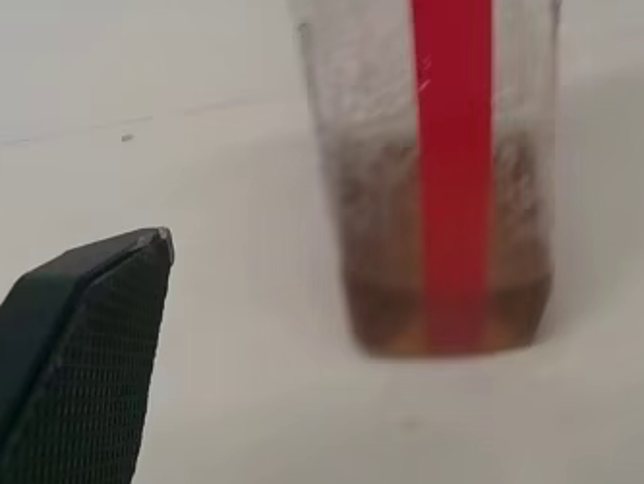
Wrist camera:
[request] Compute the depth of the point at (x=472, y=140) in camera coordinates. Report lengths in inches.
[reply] about 5 in
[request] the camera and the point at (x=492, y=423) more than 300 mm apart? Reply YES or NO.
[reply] NO
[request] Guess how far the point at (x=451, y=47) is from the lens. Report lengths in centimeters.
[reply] about 13 cm
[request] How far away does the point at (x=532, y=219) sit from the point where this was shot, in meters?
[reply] about 0.15 m
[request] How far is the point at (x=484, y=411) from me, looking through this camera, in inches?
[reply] about 6 in
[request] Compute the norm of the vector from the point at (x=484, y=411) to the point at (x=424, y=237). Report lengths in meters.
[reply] about 0.04 m
